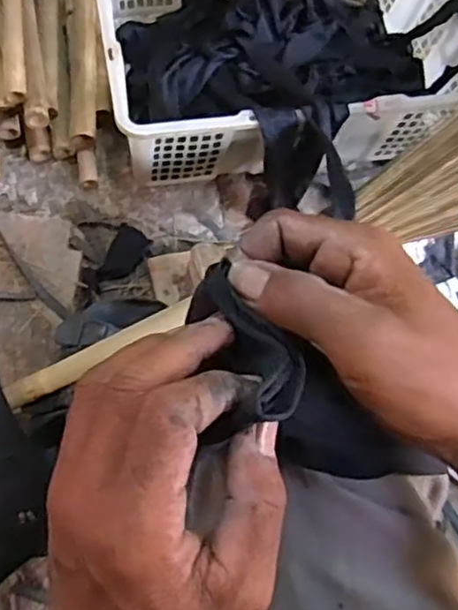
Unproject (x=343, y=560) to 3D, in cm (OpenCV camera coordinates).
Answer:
(5.4, 12.2, 35.3)

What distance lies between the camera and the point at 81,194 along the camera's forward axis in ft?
2.740

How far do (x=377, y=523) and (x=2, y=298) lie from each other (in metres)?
0.568

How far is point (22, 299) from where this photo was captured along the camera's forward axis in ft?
2.589

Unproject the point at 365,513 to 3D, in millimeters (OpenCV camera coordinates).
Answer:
(64, 98, 348)

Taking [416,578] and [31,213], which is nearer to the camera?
[416,578]

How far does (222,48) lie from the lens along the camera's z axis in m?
0.806

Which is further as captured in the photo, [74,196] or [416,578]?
[74,196]

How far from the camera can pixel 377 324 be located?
0.870 ft

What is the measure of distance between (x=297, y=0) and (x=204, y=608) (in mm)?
797

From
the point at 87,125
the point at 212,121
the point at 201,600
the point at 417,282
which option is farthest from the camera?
the point at 87,125

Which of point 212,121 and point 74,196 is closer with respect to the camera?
point 212,121

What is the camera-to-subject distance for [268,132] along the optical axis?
0.725 m

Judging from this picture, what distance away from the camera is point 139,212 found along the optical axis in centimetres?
83.7

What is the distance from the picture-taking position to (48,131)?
0.825 m

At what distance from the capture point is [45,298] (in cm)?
79.1

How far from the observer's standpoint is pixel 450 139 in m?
0.666

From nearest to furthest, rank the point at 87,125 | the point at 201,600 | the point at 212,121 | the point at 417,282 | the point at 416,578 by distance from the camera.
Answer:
the point at 201,600, the point at 417,282, the point at 416,578, the point at 212,121, the point at 87,125

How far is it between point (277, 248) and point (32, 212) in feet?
1.975

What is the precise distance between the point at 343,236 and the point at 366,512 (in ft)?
0.462

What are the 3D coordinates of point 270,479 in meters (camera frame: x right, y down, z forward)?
(0.015, 0.066, 0.271)

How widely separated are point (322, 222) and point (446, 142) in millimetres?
427
